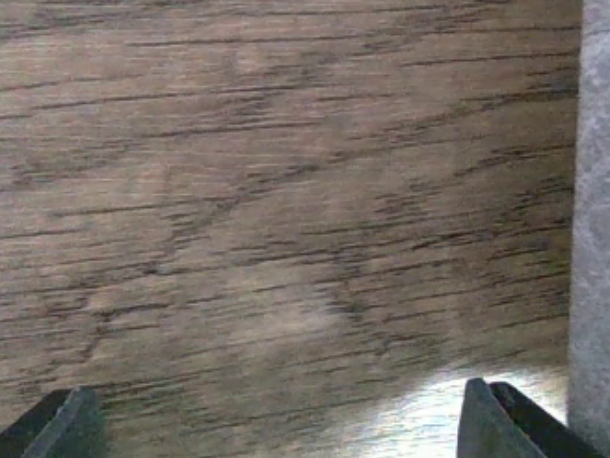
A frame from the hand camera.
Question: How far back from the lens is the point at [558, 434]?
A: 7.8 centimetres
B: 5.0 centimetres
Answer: A

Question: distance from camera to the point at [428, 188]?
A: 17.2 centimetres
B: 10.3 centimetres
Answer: B

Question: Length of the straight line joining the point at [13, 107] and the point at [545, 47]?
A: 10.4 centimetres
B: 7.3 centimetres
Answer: B

